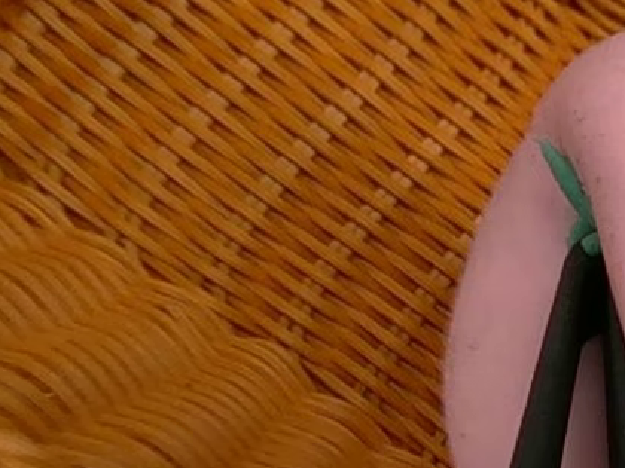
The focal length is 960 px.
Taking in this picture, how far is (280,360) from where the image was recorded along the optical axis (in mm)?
259

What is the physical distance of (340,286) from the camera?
0.873 feet

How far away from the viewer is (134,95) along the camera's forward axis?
0.928 feet

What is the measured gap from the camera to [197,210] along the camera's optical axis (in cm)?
27.5

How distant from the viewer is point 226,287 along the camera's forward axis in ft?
0.88

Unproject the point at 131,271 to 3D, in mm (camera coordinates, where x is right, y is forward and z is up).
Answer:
(-44, 267, -10)

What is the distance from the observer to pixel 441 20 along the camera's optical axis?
0.920ft

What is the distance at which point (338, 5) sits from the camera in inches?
11.11

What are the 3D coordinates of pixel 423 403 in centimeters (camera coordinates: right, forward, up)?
(3.0, 25.7, -4.5)

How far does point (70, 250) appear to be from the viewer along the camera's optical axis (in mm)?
262

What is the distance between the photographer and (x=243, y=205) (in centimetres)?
27.4

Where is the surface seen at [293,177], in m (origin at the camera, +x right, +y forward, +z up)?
(-0.003, 0.275, 0.015)
